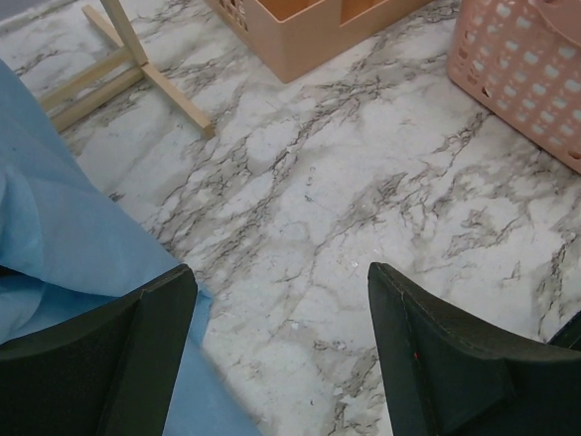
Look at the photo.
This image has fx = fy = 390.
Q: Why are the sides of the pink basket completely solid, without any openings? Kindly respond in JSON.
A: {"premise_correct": false, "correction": "The sides of the pink basket are not solid; they have a pattern of many small openings."}
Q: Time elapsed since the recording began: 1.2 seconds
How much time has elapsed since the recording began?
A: 1.2 seconds
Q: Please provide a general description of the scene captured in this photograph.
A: The photograph looks down on a white surface with grey marbled veining, with two dark gripper fingers at the lower edge. A light blue cloth lies along the left side, near a pale frame made of thin bars. A tan, open box-like object and a pink perforated basket are partly visible along the top and right edges.
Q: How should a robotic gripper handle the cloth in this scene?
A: Pinch a fold gently and lift slowly.
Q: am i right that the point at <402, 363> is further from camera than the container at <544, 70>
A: no
